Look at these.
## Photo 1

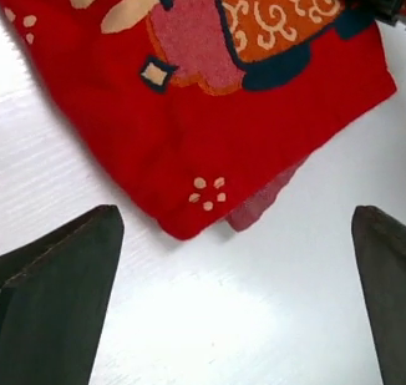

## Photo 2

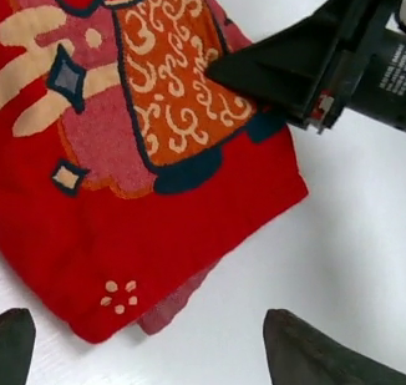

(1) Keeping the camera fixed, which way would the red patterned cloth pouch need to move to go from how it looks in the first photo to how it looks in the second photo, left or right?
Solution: Left
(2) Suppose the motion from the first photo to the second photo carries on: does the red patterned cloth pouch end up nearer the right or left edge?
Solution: Left
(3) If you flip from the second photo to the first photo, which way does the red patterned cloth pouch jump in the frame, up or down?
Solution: Up
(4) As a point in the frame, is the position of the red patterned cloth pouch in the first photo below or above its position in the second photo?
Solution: Above
